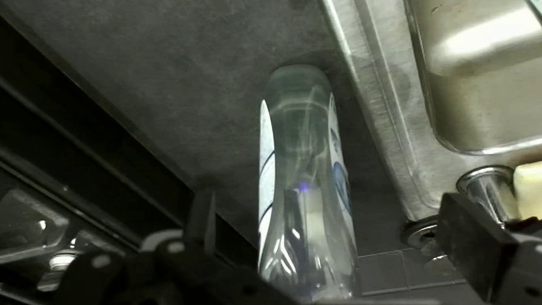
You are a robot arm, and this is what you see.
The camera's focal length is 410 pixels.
Check whether the distance from the camera to the spot at 297,127 exceeds 0.4 metres.
(A) Yes (B) No
Answer: B
Is the bottle seen at 302,156 less than 0.5 metres out from the lens?
(A) No (B) Yes
Answer: B
What distance is the spot at 125,175 from the camera at?
(A) 0.157 metres (B) 1.266 metres (C) 0.631 metres (D) 0.314 metres
Answer: D
